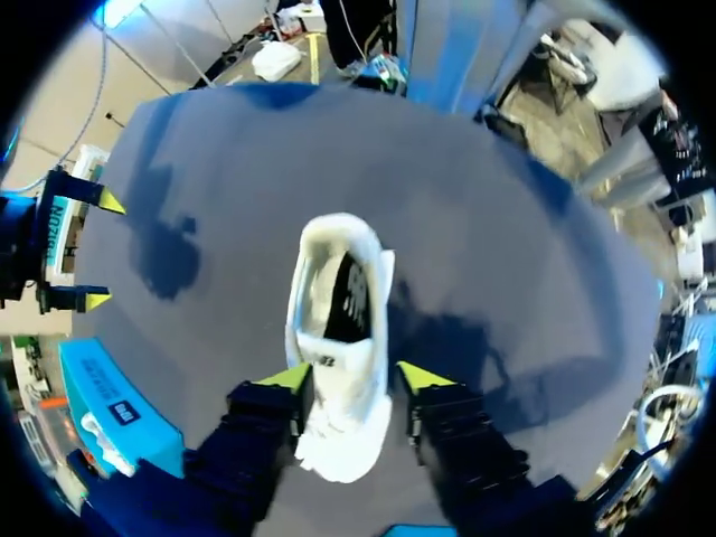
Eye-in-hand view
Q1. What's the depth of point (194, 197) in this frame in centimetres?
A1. Roughly 29 centimetres from the viewpoint.

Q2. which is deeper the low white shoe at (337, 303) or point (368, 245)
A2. the low white shoe at (337, 303)

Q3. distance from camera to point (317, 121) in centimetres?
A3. Depth: 28 centimetres.

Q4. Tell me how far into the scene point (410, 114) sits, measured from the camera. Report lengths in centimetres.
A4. Close to 27 centimetres.

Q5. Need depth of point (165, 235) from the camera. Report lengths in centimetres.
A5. Somewhere near 29 centimetres.

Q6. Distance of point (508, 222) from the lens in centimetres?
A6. It's about 26 centimetres away.

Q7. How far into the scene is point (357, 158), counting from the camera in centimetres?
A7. It's roughly 27 centimetres from the lens.

